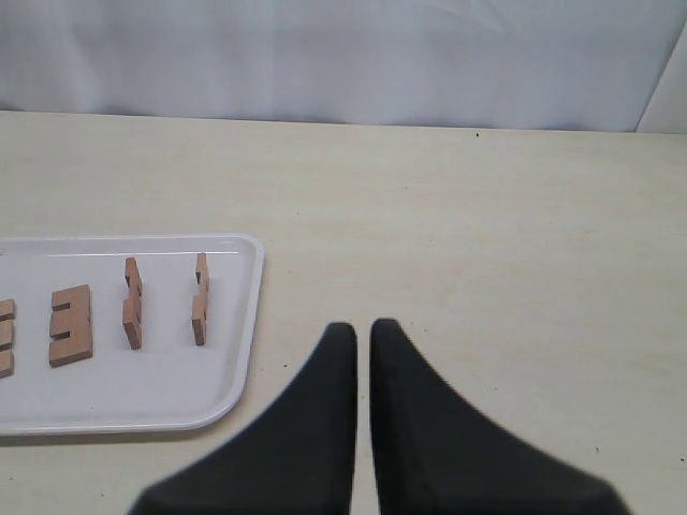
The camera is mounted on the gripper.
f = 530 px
Seen from the camera, the tray at (161, 385) lies at a depth of 0.35 metres.
The depth of the spot at pixel (47, 263) is 0.45 metres.
Between the spot at pixel (252, 442) and the spot at pixel (245, 421), the more distant from the lens is the spot at pixel (245, 421).
The range from the camera to the spot at pixel (662, 379) is 0.36 metres.
